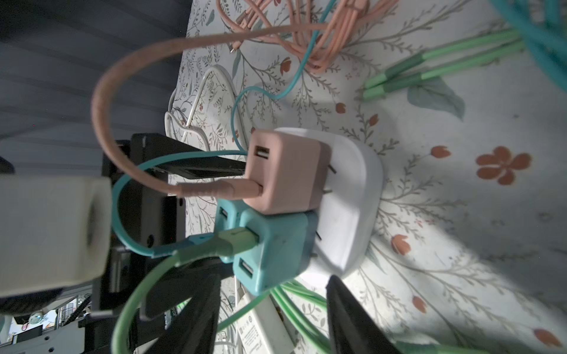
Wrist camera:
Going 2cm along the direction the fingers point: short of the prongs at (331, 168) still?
Yes.
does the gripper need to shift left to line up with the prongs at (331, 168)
No.
